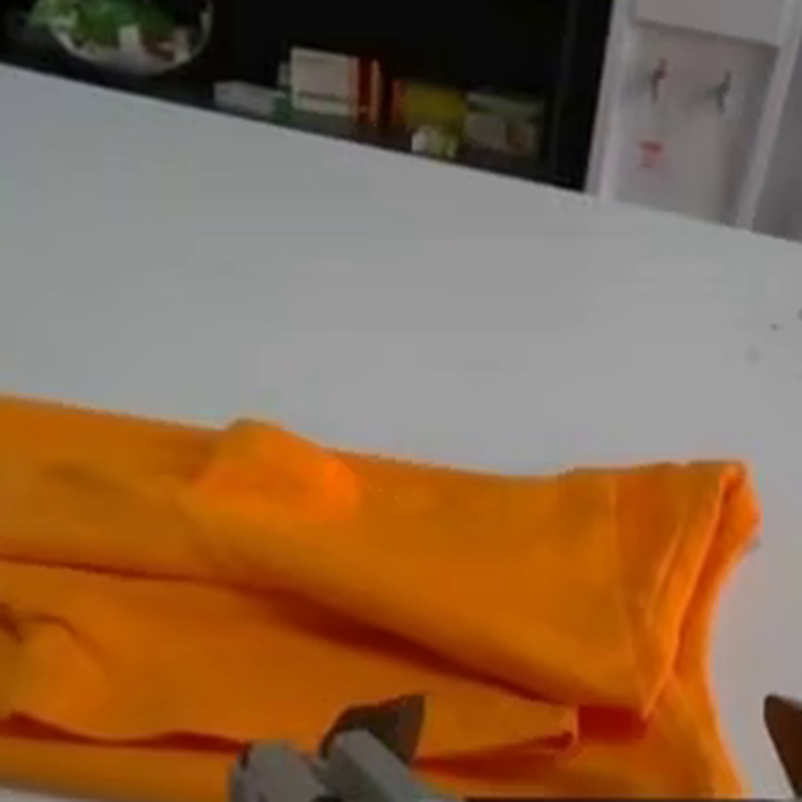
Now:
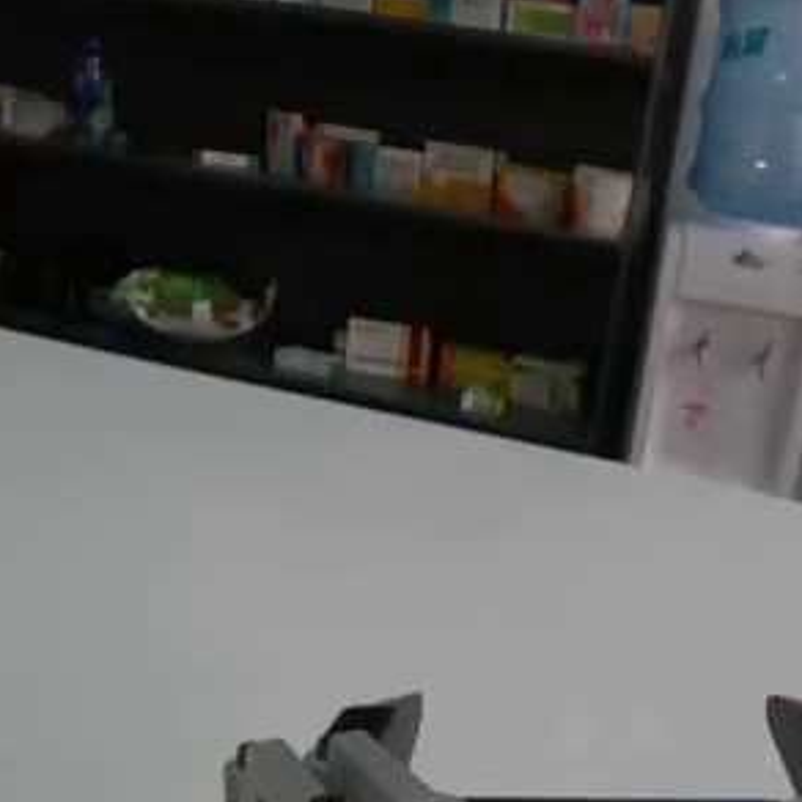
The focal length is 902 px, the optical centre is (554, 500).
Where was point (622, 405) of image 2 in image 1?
[578, 145]
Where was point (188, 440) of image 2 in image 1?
[64, 148]
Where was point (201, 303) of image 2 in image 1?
[129, 29]
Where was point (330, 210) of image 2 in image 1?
out of view
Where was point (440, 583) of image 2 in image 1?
[301, 280]
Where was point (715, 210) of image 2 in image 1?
out of view
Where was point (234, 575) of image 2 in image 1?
[96, 269]
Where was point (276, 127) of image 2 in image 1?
out of view
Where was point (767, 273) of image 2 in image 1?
out of view
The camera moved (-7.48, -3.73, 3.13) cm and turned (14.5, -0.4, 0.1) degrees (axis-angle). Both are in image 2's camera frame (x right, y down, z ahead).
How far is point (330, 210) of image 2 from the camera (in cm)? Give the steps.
In image 1: out of view, so can't triangulate
Estimated depth ≈ 196.7 cm
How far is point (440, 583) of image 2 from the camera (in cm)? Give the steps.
In image 1: (301, 280)
Lens distortion: small
With the camera's turn undone = (301, 280) rotated by (-14.5, 0.4, -0.1) degrees = (315, 513)
Parallax in x = 315 - 440 = -125 px
Pixels from centre = 315 - 554 = -239 px
Depth = (focal length * move right - pixels from centre * move ahead) / parallax = (902 * (-7.48) - (-239) * 3.13) / (-125) = (-6746.96 - (-748.07)) / (-125) = -5998.89 / (-125) = 48.0 cm
